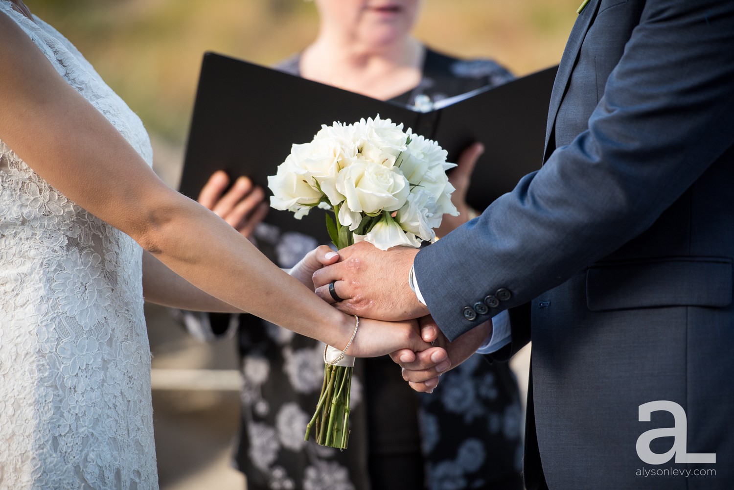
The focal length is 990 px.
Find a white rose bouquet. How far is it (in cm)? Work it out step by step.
Location: (365, 207)
Edge pixels: (327, 445), (379, 119)
Apparent span = √((379 - 327)² + (445 - 119)²) = 330 px
True span ≈ 31.2 cm
Distance from the camera = focal length · true span / apparent span = 990 · 31.2 / 330 = 93.6 cm
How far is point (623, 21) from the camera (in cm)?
86.9
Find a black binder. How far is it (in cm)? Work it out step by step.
Location: (300, 108)
Edge pixels: (192, 126), (544, 131)
Apparent span = √((544 - 192)² + (131 - 126)²) = 352 px
True span ≈ 41.4 cm
Distance from the camera = focal length · true span / apparent span = 990 · 41.4 / 352 = 116.4 cm
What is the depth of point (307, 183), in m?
0.945
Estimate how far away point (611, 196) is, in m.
0.838
